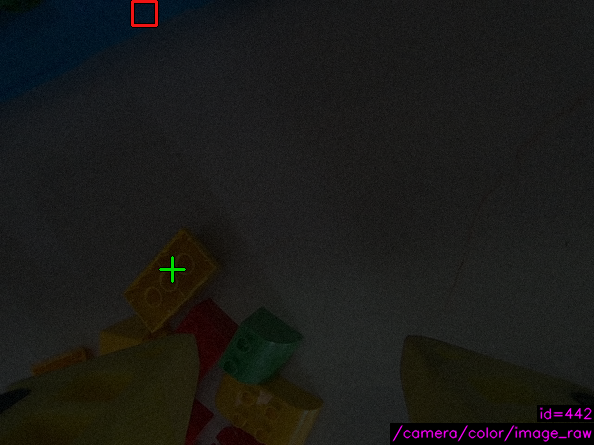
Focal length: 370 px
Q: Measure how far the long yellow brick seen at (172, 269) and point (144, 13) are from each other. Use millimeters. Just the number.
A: 139
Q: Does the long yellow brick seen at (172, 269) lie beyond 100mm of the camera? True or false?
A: True
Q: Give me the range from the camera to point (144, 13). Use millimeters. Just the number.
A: 187
